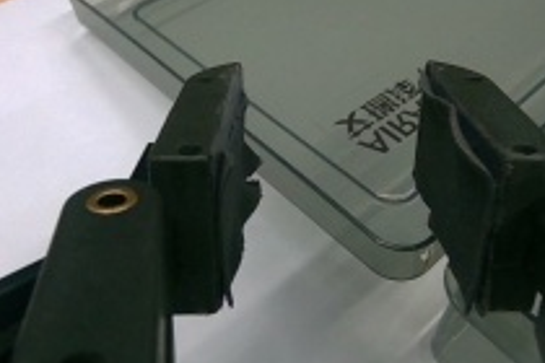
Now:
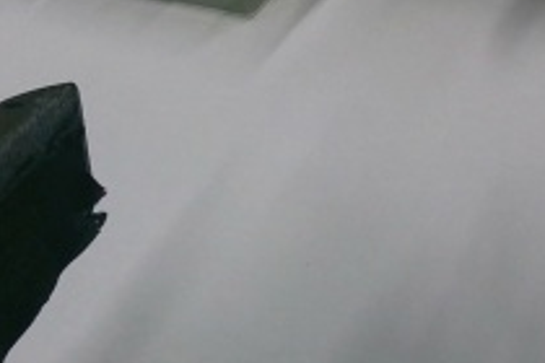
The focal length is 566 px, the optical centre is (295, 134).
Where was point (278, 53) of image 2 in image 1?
out of view
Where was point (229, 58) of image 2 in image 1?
out of view
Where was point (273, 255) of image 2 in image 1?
out of view
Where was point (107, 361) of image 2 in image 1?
out of view
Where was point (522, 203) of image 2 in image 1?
out of view
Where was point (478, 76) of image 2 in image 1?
out of view
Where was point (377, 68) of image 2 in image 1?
out of view
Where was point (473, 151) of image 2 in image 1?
out of view
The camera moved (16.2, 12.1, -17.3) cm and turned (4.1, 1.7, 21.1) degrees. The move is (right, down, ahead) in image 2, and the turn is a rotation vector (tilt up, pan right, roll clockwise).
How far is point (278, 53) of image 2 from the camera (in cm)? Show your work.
In image 1: out of view, so can't triangulate
Depth by eye ≈ 21.8 cm
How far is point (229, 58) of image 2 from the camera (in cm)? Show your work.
In image 1: out of view, so can't triangulate
Depth by eye ≈ 22.1 cm
